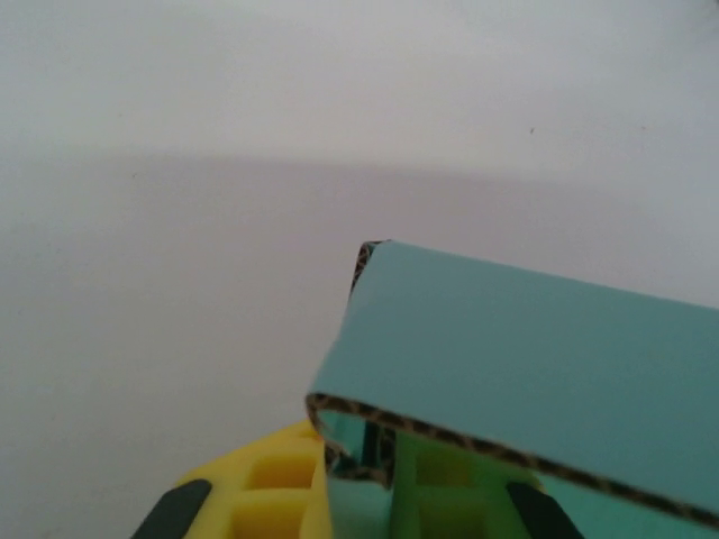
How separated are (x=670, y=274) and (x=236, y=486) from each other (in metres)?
0.291

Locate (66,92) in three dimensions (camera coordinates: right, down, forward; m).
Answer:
(-0.088, -0.054, 0.132)

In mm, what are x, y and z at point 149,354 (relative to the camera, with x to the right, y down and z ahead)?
(-56, 23, 119)

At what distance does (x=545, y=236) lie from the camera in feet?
0.720

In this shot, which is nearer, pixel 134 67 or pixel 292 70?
pixel 134 67

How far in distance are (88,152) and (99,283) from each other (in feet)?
0.135

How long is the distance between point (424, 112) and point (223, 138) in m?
0.100

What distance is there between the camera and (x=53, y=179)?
12.2 centimetres

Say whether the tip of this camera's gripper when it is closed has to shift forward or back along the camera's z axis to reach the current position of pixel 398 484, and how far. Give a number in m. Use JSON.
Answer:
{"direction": "back", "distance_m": 0.028}

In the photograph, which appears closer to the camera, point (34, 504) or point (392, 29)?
point (34, 504)

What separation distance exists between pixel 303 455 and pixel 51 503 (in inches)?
2.76

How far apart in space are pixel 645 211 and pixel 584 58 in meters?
0.121

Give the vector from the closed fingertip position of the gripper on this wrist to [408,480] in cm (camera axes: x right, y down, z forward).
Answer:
(0.6, -0.3, -2.7)

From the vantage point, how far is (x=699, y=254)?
11.48 inches

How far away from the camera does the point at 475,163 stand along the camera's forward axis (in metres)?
0.213

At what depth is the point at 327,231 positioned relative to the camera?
15.9cm

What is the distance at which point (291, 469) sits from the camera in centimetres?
7.2

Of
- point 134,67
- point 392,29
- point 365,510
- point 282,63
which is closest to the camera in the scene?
point 365,510

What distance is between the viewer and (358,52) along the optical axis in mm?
201

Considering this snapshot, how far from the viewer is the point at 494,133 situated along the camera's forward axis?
22.9cm

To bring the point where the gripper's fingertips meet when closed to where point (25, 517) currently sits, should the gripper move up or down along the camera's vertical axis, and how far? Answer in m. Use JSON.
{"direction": "down", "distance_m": 0.020}

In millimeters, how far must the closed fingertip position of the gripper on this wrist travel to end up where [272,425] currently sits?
44

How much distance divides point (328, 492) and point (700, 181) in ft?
1.299

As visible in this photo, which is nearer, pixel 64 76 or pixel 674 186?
pixel 64 76

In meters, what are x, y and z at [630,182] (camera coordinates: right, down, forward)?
(0.178, -0.056, 0.282)

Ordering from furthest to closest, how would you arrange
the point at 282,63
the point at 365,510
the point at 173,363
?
the point at 282,63 > the point at 173,363 > the point at 365,510

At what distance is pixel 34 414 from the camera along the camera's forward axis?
0.103m
